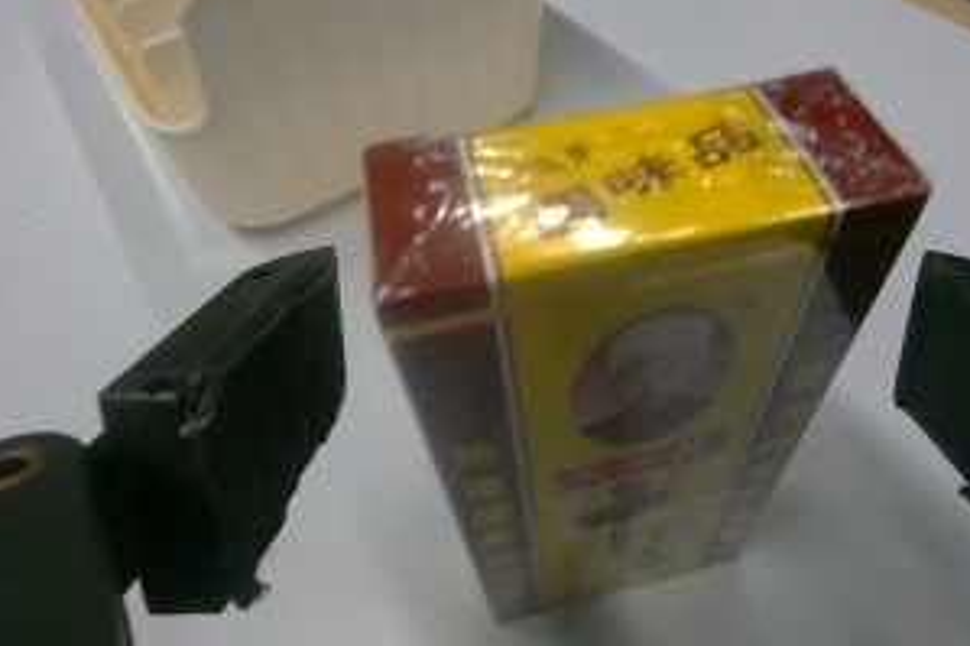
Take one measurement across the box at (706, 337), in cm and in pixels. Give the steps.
Real size ≈ 5.8 cm
Opposite edges: (408, 387), (869, 310)
Size in pixels = √((869 − 408)² + (387 − 310)²) = 467 px
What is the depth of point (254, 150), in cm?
20.8
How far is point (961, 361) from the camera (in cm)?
8.4
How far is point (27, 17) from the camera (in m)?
0.346
